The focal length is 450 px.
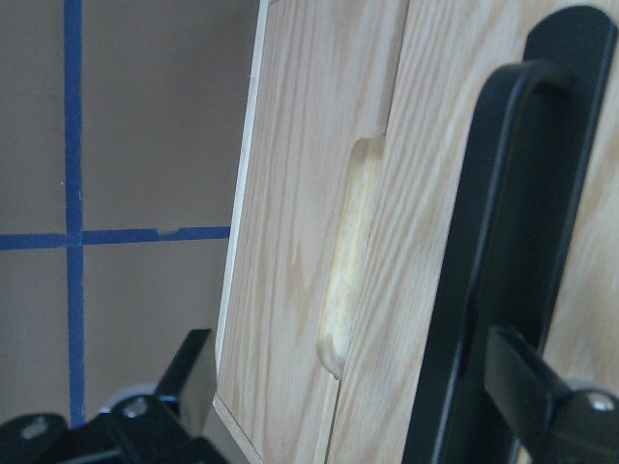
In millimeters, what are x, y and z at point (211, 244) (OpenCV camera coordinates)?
(-84, 11, 359)

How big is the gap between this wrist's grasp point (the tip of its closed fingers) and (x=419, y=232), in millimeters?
61

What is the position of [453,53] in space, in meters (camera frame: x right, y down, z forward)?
(0.055, -0.072, 0.184)

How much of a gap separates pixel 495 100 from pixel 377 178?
0.09m

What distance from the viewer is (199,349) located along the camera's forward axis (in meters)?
0.13

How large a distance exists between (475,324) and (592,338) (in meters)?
0.04

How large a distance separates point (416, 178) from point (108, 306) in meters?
0.25

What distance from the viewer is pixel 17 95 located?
272 millimetres

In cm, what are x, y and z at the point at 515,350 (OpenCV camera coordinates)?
(5.6, 3.4, 12.7)

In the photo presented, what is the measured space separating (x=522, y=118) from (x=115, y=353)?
32.0 cm

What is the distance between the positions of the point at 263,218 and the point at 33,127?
0.505ft

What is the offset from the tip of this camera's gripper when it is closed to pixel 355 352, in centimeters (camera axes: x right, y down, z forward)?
(0.7, 2.2, 6.7)

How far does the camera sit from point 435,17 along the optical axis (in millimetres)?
192

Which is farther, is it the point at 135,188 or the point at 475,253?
the point at 135,188

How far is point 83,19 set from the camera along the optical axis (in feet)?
0.92

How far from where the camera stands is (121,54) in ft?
0.97

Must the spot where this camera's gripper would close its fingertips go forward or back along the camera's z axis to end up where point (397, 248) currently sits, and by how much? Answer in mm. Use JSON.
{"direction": "forward", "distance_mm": 46}

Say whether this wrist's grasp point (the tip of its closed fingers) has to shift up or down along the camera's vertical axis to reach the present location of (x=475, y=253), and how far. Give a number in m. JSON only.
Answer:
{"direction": "up", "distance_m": 0.032}

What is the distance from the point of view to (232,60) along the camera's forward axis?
0.34 m

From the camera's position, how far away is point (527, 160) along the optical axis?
143 millimetres

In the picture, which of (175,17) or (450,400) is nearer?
(450,400)

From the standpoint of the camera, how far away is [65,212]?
11.77 inches

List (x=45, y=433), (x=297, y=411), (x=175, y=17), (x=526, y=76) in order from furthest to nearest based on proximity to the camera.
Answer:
1. (x=175, y=17)
2. (x=297, y=411)
3. (x=526, y=76)
4. (x=45, y=433)

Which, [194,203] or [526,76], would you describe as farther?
[194,203]

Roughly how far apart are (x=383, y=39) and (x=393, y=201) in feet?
0.26

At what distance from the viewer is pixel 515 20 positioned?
161 millimetres

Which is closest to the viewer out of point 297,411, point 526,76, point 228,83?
point 526,76
